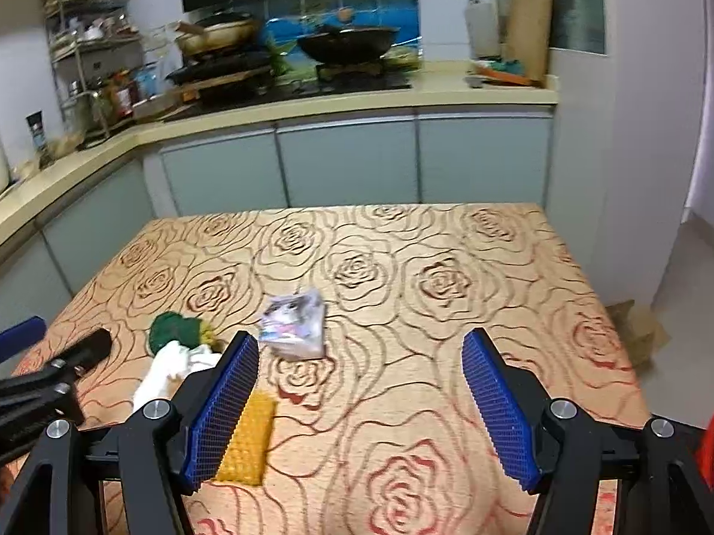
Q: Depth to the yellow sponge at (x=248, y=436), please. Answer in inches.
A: 8.7 in
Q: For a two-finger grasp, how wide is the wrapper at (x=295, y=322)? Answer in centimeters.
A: 5.8 cm
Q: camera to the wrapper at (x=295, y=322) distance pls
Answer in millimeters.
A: 303 mm
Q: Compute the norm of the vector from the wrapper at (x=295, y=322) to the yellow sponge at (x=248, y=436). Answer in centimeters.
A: 10.8 cm
